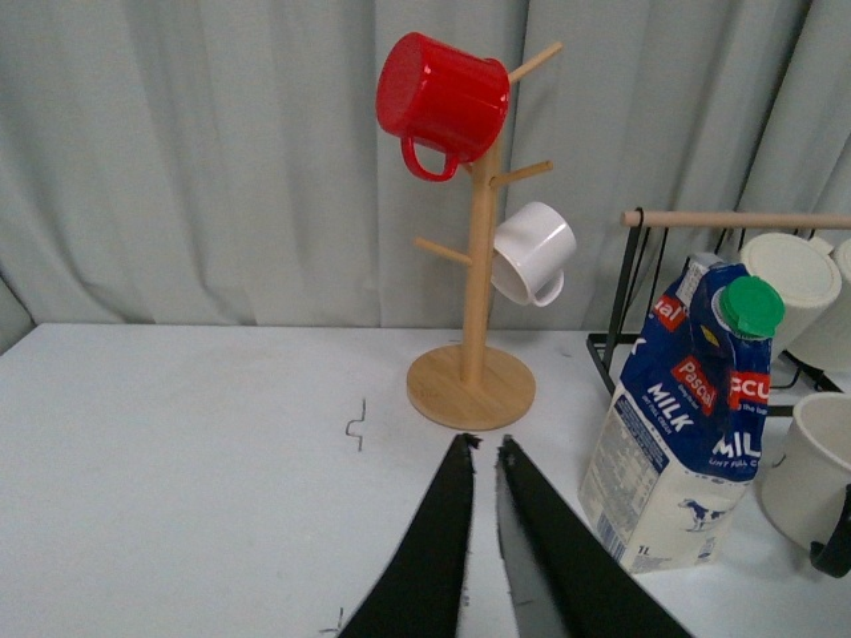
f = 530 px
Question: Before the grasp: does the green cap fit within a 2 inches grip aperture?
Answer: yes

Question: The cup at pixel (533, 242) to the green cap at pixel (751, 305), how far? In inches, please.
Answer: Measured in 3D, the distance from the cup at pixel (533, 242) to the green cap at pixel (751, 305) is 8 inches.

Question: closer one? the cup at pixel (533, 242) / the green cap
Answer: Of the two, the cup at pixel (533, 242) and the green cap, the one nearest the camera is the green cap.

